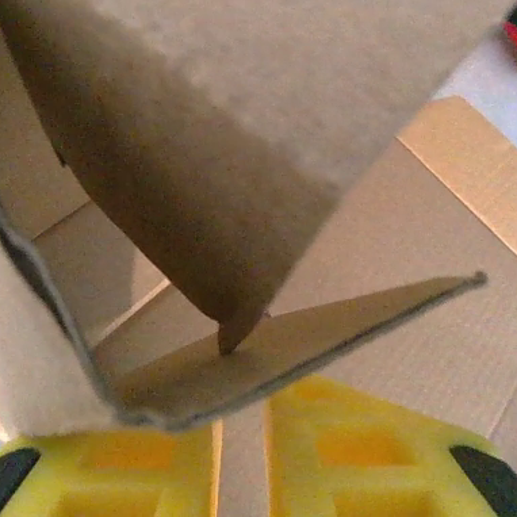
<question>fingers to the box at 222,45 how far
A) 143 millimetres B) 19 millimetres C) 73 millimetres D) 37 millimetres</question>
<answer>C</answer>
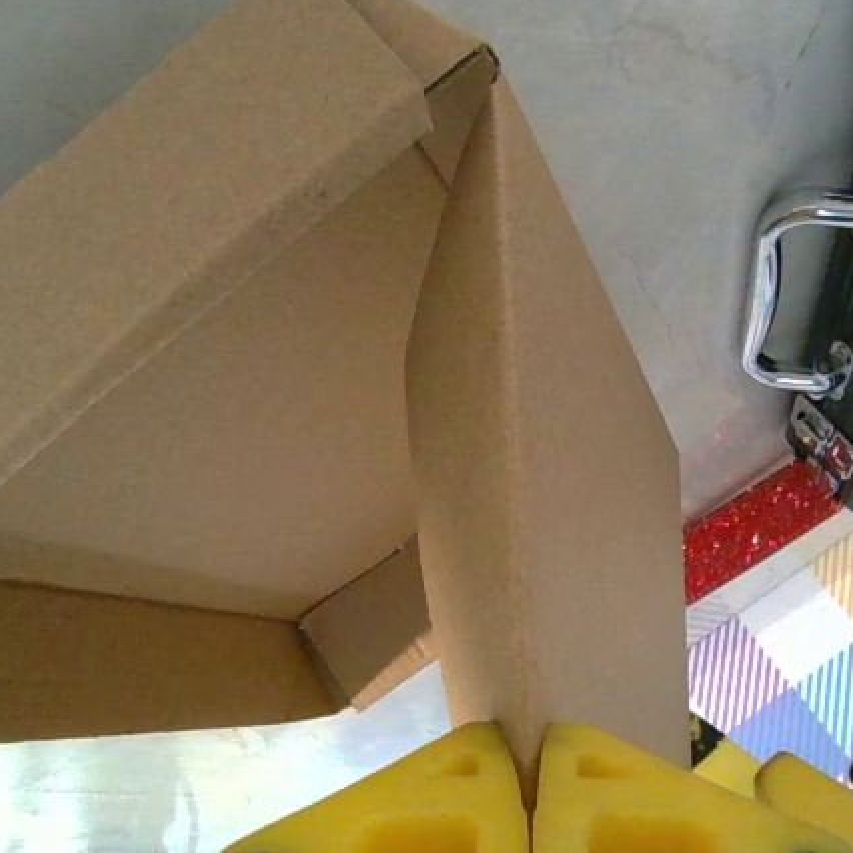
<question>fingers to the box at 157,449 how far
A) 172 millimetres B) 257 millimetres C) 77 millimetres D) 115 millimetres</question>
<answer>D</answer>
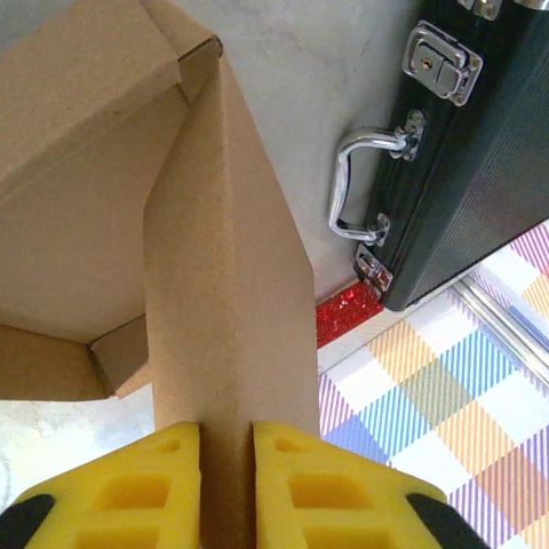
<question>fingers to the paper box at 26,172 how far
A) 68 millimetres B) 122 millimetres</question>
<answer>A</answer>
